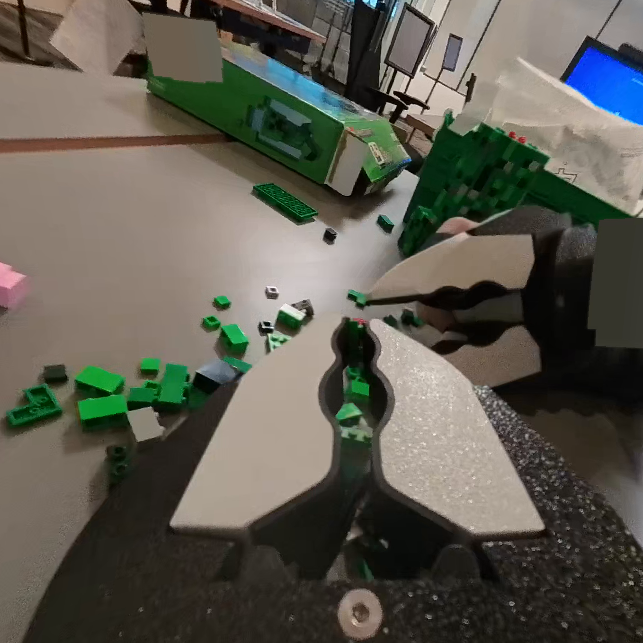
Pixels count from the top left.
Question: Depth reading at pixel (50, 130) in mm? Return JSON.
Answer: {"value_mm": 362}

Question: Could you estimate how far pixel (527, 346) is from the camera in mm? Return JSON.
Answer: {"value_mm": 181}

Question: Compute the depth of pixel (627, 3) in camera coordinates. In mm, please. Return JSON.
Answer: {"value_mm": 4407}

